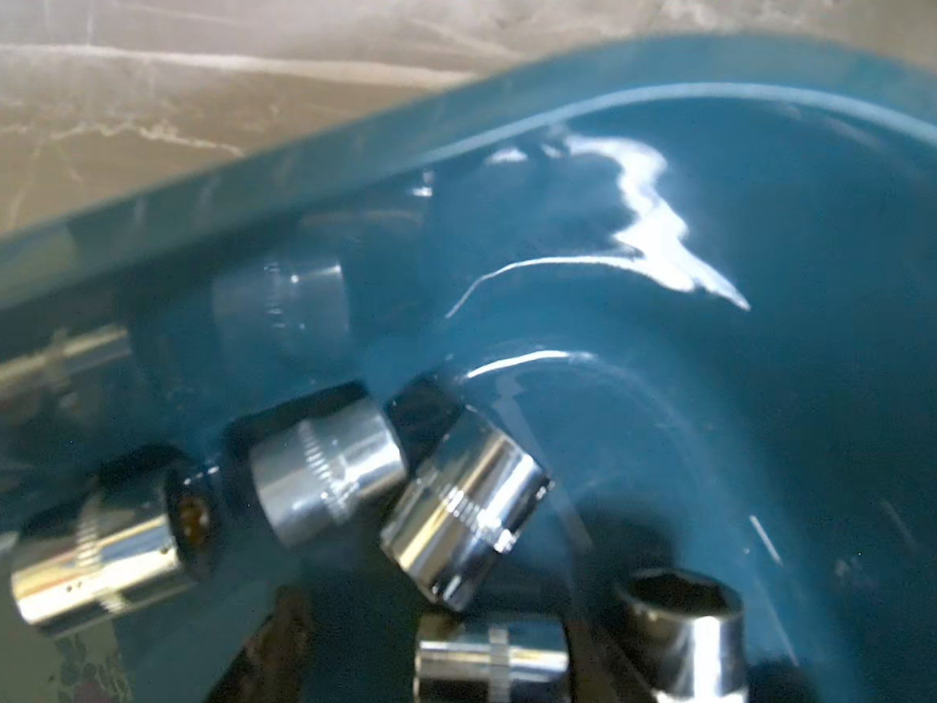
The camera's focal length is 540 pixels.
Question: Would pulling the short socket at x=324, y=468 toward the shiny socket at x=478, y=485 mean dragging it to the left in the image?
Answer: No

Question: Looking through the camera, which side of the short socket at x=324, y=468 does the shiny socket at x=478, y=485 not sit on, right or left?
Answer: Left

